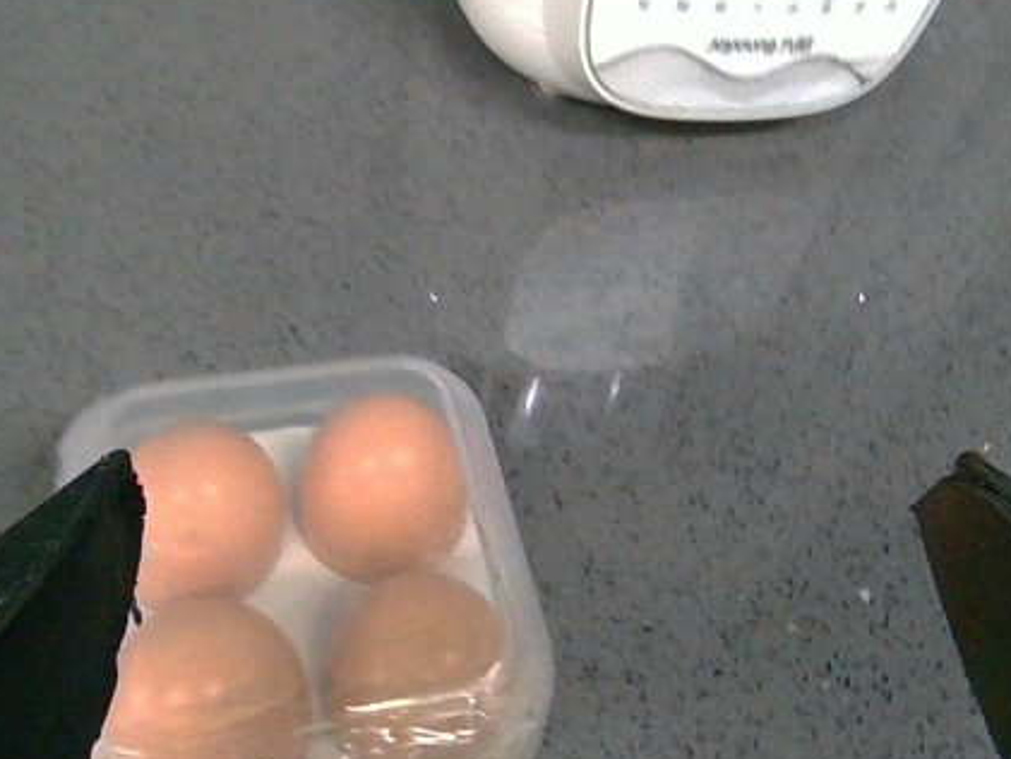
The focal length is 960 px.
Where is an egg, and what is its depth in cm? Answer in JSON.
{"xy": [380, 488], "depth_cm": 20.7}
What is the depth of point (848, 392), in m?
0.32
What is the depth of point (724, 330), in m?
0.34
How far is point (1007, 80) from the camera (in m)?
0.48
